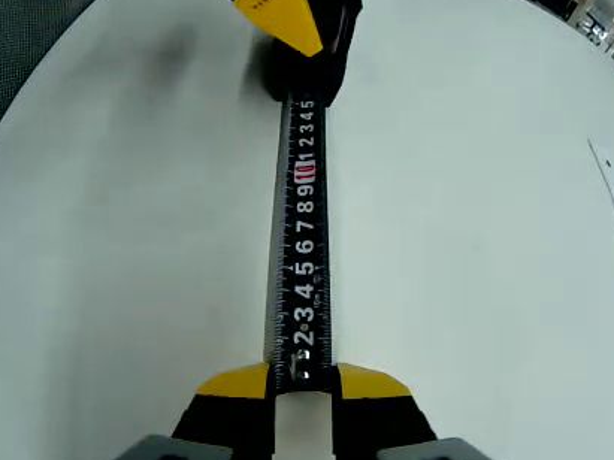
Need to know the nearer one: the surface at (511, 69) or the surface at (142, 251). The surface at (142, 251)
what is distance of the surface at (544, 21) to the camera
I need it in centimeters. 38.5 centimeters
What's the distance to the surface at (136, 126) from the camera position in centimeters? 17.0 centimeters
